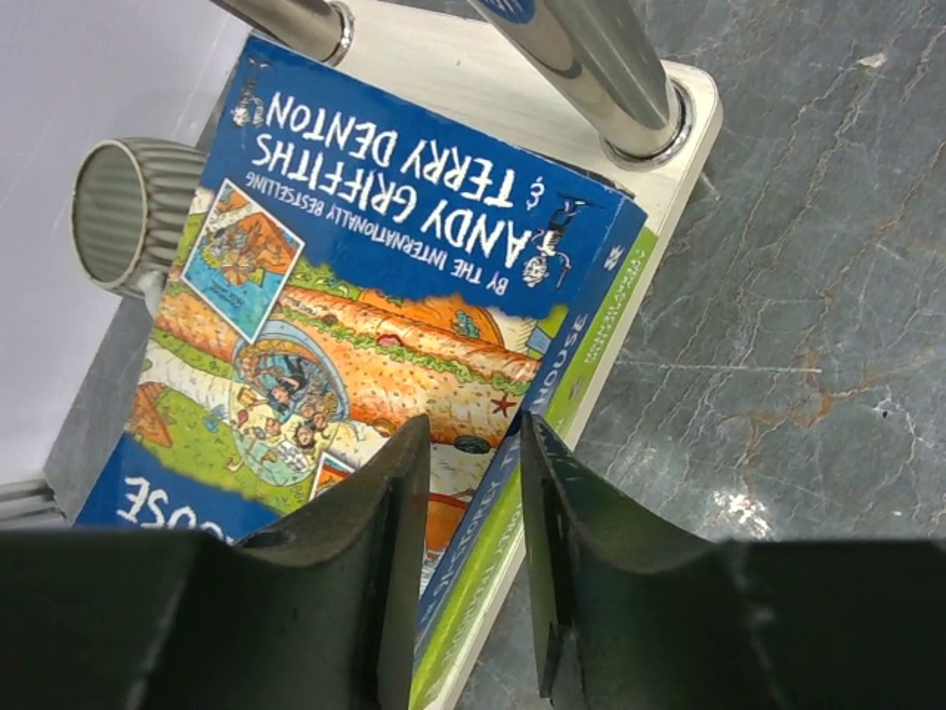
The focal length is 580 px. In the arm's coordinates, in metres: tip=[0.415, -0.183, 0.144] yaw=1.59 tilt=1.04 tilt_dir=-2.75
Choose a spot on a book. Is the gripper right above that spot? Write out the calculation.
Book: at (386, 265)
Spot straight below the gripper: (484, 428)
Gap right in the picture ≈ -0.025 m
Gap up in the picture ≈ 0.044 m
Picture right, in the arm's axes = (cos(yaw), sin(yaw)) = (cos(1.59), sin(1.59)) = (-0.019, 1.000)
Picture up, in the arm's axes = (-sin(yaw), cos(yaw)) = (-1.000, -0.019)
Move = gap right × picture right + gap up × picture up = -0.025 × (-0.019, 1.000) + 0.044 × (-1.000, -0.019) = (-0.044, -0.026) m
Goal = tip + move = (0.415, -0.183) + (-0.044, -0.026) = (0.371, -0.209) m
Length of the move = √((-0.044)² + (-0.026)²) = 0.051 m
Lined up (within 0.02 m)? 0.051 ≥ 0.02, so no
